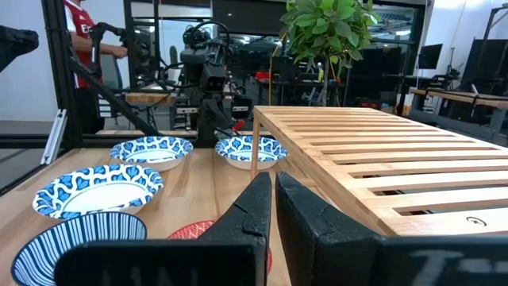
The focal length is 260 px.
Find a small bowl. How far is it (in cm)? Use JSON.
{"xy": [154, 152], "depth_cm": 67.5}
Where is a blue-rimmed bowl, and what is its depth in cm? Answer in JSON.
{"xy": [109, 187], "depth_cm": 48.3}
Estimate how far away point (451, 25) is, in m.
4.116
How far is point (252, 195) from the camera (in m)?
0.082
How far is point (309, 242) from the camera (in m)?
0.062
